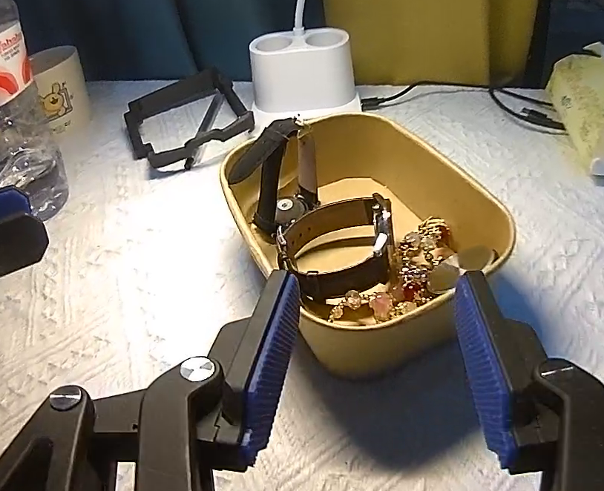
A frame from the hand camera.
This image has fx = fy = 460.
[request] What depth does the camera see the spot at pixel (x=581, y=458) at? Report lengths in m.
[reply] 0.054 metres from the camera.
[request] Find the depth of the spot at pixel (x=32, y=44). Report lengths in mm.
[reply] The spot at pixel (x=32, y=44) sits about 514 millimetres away.
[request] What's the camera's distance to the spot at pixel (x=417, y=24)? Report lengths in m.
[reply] Maybe 0.382 metres.
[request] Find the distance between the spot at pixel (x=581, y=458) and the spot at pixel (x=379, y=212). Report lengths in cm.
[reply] Roughly 18.7 centimetres in a straight line.
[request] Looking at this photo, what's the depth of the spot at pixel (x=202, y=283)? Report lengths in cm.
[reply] Its depth is about 27.7 centimetres.
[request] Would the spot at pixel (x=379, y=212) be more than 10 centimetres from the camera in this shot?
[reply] yes
